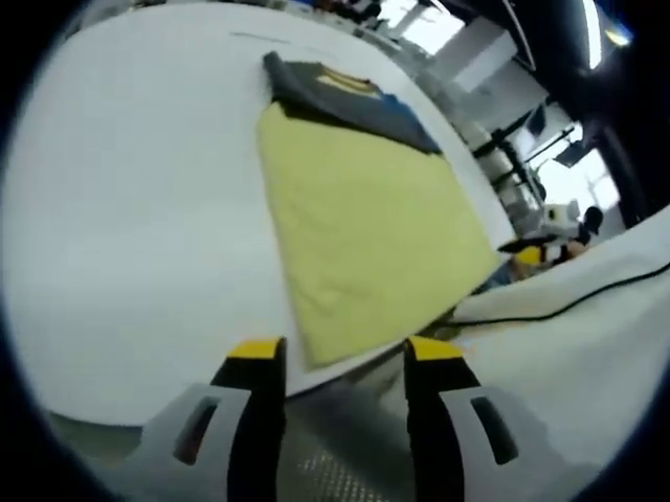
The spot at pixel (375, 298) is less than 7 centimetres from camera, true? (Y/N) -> N
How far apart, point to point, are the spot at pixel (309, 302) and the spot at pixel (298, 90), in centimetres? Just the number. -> 22.8
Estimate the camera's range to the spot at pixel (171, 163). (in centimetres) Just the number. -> 12.2
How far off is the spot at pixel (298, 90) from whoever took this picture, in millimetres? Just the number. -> 208
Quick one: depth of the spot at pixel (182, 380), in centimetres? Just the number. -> 7.9
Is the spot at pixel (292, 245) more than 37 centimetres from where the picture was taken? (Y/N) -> N
